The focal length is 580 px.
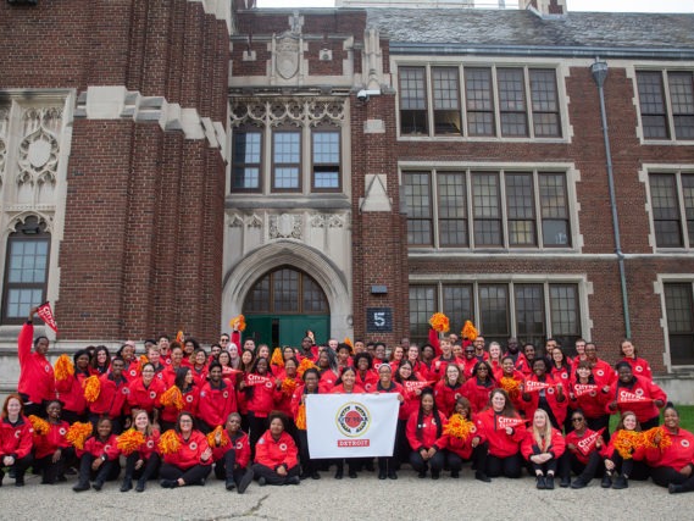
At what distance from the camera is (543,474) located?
702 centimetres

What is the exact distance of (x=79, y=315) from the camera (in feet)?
36.0

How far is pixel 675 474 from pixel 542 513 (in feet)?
6.71

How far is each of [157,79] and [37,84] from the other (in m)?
2.49

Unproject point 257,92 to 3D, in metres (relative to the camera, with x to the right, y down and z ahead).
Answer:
(-2.37, -4.48, 15.55)

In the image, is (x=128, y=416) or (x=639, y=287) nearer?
(x=128, y=416)

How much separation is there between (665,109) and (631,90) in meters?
1.20

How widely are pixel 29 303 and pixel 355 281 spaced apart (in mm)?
7116

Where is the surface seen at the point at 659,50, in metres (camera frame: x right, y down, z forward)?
(9.31, -6.25, 17.37)

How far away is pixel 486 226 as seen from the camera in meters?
16.7

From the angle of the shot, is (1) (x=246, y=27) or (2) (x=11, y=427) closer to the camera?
(2) (x=11, y=427)

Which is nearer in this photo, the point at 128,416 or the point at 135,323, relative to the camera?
the point at 128,416

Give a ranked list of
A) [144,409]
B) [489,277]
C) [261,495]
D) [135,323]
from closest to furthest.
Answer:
[261,495], [144,409], [135,323], [489,277]

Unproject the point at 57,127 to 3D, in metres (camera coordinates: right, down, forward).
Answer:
(-6.05, -2.78, 12.27)

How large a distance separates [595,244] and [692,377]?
4386 millimetres

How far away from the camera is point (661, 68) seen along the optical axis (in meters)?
17.6

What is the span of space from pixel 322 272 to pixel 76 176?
5.98m

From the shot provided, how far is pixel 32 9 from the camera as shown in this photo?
41.4ft

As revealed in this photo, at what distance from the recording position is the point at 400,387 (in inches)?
311

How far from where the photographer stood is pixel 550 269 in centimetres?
1622

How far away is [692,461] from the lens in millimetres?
6694

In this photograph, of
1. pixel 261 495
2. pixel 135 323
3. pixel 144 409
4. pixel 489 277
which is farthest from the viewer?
pixel 489 277

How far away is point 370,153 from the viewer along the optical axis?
48.7 ft
